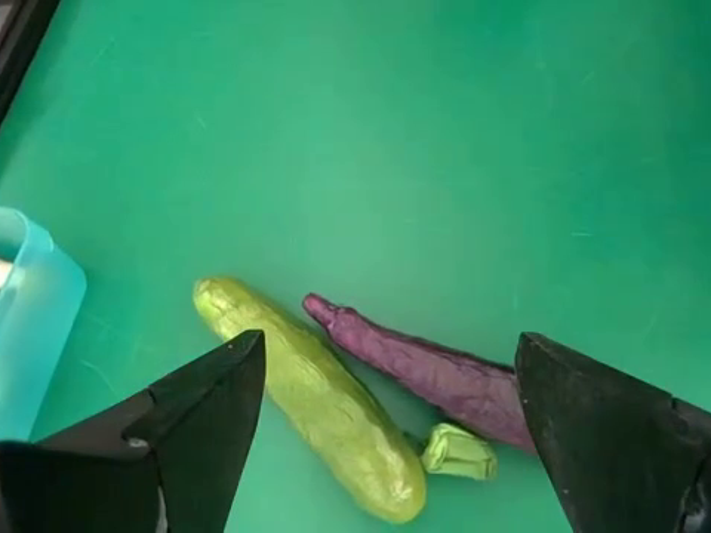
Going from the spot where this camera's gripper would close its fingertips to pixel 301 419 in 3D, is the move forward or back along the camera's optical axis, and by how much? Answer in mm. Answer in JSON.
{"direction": "forward", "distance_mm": 117}

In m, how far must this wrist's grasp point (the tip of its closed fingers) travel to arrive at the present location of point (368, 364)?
0.162

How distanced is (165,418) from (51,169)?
345 mm

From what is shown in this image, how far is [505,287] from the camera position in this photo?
281mm

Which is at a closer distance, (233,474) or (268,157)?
(233,474)

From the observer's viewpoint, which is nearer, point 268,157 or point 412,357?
point 412,357

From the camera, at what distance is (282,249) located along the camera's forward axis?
0.300 m

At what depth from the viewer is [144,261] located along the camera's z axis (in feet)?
0.996

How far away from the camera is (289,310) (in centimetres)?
28.4

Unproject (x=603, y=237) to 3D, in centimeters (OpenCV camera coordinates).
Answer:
(14.6, -1.7, 28.7)

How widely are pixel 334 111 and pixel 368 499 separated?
0.807 feet

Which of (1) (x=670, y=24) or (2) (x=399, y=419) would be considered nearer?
(2) (x=399, y=419)

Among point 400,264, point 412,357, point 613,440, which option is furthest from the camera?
point 400,264

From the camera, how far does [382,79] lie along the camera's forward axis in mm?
342

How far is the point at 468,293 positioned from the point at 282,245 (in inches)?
4.62

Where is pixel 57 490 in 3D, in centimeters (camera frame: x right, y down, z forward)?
(-2.5, 1.9, 3.9)

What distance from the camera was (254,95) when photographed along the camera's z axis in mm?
346

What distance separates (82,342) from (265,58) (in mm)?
238

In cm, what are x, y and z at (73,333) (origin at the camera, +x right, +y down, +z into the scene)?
(-17.5, 4.2, 28.8)

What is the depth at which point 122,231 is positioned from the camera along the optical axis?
0.313 metres

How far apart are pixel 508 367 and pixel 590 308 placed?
0.656ft

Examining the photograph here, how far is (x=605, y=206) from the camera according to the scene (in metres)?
0.294

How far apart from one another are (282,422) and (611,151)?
0.855 feet

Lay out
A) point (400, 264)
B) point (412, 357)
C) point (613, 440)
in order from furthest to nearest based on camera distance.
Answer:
point (400, 264)
point (412, 357)
point (613, 440)

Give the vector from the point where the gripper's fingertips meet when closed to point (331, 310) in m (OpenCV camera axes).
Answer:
(-0.019, 0.004, 0.151)

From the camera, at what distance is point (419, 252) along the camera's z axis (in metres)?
0.293

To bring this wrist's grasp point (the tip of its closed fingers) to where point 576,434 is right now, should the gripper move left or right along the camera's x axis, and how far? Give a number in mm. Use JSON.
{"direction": "right", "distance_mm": 30}
